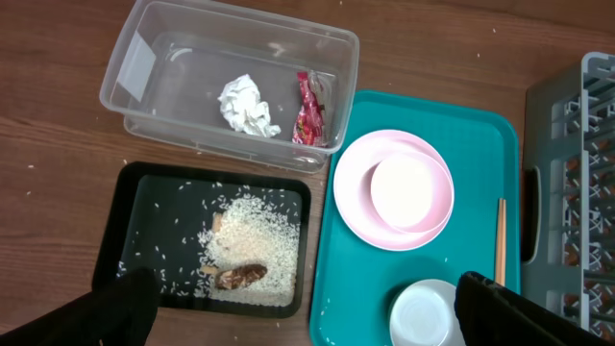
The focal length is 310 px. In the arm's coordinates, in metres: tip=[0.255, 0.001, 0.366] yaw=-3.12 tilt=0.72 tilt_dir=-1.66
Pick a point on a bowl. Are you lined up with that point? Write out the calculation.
Bowl: pixel (410, 188)
Going straight down, the gripper lands at: (281, 261)
Error right in the image: about 0.194 m
Error up in the image: about 0.109 m
Image right, in the arm's axes = (cos(yaw), sin(yaw)) = (cos(-3.12), sin(-3.12)) = (-1.000, -0.022)
Image up, in the arm's axes = (-sin(yaw), cos(yaw)) = (0.022, -1.000)
Move = error right * image right + error up * image up = 0.194 * (-1.000, -0.022) + 0.109 * (0.022, -1.000) = (-0.192, -0.113) m
New position = tip + move = (0.255, 0.001) + (-0.192, -0.113) = (0.063, -0.112) m
Length of the move = sqrt((-0.192)^2 + (-0.113)^2) = 0.223 m
Lined up (within 0.02 m)? 0.223 >= 0.02, so no
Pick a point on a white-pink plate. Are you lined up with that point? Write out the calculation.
White-pink plate: pixel (382, 143)
Going straight down, the gripper lands at: (281, 261)
Error right in the image: about 0.153 m
Error up in the image: about 0.179 m
Image right, in the arm's axes = (cos(yaw), sin(yaw)) = (cos(-3.12), sin(-3.12)) = (-1.000, -0.022)
Image up, in the arm's axes = (-sin(yaw), cos(yaw)) = (0.022, -1.000)
Move = error right * image right + error up * image up = 0.153 * (-1.000, -0.022) + 0.179 * (0.022, -1.000) = (-0.149, -0.182) m
New position = tip + move = (0.255, 0.001) + (-0.149, -0.182) = (0.106, -0.181) m
Length of the move = sqrt((-0.149)^2 + (-0.182)^2) = 0.235 m
Lined up (within 0.02 m)? 0.235 >= 0.02, so no
